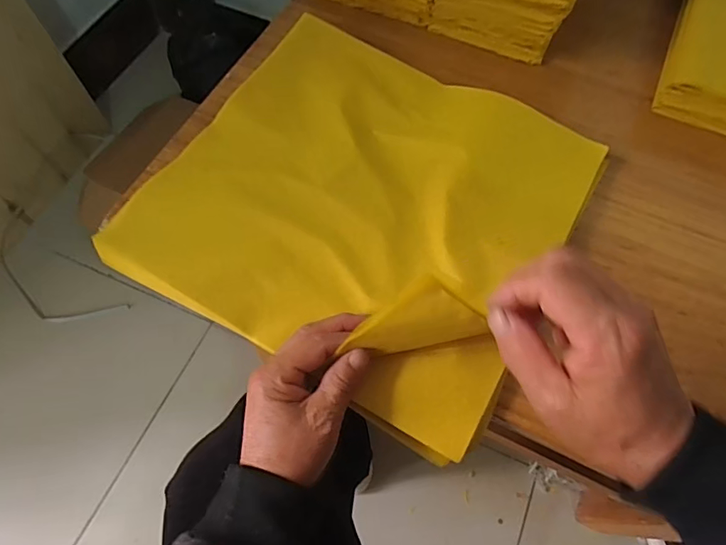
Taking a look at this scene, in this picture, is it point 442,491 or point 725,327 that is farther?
point 442,491

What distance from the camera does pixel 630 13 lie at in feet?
1.694

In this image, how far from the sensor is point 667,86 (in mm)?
435

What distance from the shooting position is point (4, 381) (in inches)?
31.92

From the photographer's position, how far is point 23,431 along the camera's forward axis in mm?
800

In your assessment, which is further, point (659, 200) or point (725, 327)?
point (659, 200)

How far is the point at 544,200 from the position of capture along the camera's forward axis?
38.7 cm

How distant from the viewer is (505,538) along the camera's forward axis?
70.5 cm

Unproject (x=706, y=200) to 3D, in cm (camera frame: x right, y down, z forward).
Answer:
(30.1, -6.3, 41.7)

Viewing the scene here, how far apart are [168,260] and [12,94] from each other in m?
0.711

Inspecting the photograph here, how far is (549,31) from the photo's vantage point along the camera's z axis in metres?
0.450

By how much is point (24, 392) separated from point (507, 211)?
850 millimetres

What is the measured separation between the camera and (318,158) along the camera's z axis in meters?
0.406

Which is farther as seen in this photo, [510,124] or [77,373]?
[77,373]

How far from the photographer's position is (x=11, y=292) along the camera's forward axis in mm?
847

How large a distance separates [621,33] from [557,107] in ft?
0.449

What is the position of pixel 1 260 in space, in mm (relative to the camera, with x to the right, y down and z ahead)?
(-657, -21, 876)

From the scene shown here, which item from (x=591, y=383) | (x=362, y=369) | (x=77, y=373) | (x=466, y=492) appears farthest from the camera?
(x=77, y=373)

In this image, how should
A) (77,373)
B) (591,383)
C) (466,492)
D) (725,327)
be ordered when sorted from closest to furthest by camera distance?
1. (591,383)
2. (725,327)
3. (466,492)
4. (77,373)

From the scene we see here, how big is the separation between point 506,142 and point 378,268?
0.159m

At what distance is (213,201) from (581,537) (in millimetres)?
685

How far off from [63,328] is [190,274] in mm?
656

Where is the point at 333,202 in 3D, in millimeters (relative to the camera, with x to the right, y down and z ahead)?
(-24, -56, 386)
